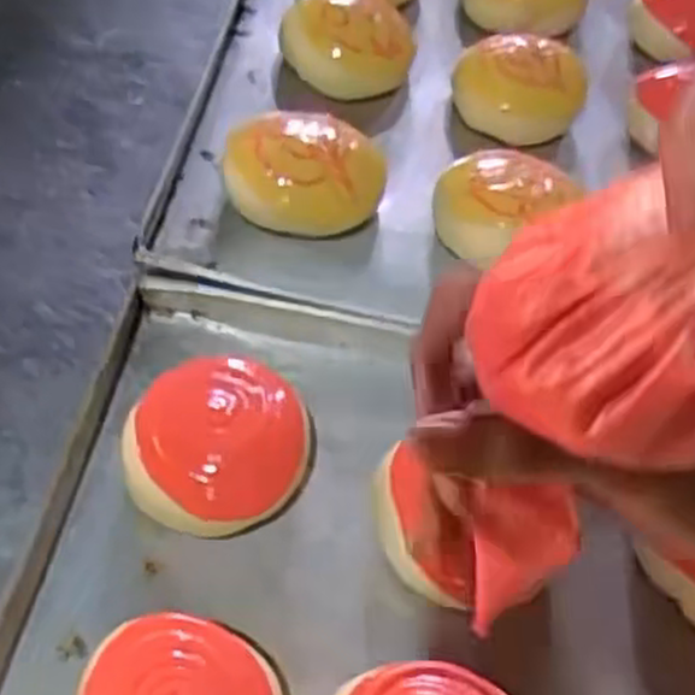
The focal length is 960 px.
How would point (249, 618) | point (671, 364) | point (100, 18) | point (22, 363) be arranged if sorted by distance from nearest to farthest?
1. point (671, 364)
2. point (249, 618)
3. point (22, 363)
4. point (100, 18)

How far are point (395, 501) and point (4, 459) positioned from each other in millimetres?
215

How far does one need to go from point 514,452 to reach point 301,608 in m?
0.247

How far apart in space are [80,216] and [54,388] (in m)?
0.130

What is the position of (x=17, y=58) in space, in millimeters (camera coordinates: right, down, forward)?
(-242, -211, 708)

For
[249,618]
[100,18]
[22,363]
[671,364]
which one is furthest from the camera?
[100,18]

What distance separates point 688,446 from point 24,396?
1.324ft

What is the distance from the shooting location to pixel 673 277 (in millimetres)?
220

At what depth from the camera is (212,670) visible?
41.3 cm

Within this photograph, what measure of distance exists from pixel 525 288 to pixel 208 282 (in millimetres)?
338

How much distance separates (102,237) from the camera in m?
0.610

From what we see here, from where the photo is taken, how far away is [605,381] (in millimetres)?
235

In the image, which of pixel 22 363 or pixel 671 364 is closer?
pixel 671 364

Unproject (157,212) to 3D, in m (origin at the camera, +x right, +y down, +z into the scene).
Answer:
(-0.123, -0.087, 0.621)

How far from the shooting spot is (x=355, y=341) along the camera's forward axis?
0.573 meters

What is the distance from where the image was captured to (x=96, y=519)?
499 mm

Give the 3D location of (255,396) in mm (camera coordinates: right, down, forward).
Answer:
(-48, 26, 503)

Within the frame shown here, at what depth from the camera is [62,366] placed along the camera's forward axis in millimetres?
553

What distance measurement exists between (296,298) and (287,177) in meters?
0.076

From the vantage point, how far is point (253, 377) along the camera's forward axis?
0.510 metres

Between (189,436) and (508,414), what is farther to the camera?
(189,436)

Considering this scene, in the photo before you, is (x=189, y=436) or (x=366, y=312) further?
(x=366, y=312)

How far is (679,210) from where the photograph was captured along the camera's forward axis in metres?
0.197
